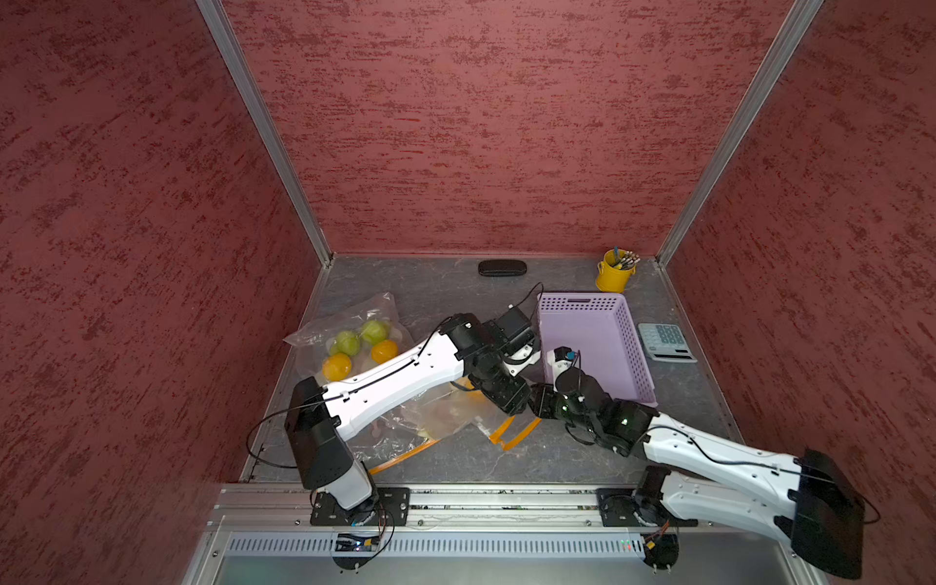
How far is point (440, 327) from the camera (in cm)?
51.6
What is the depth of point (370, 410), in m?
0.439
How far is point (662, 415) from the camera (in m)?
0.562
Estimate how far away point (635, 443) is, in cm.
55.1
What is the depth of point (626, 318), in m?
0.996
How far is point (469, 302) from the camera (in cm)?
113.1
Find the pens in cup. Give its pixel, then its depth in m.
(623, 260), 0.994 m
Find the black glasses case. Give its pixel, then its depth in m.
(488, 266), 1.185 m
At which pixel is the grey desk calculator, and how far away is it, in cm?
(663, 342), 99.8 cm
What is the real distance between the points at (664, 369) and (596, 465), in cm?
33.7
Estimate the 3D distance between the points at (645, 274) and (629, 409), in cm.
72.1
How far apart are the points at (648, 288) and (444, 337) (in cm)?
89.8
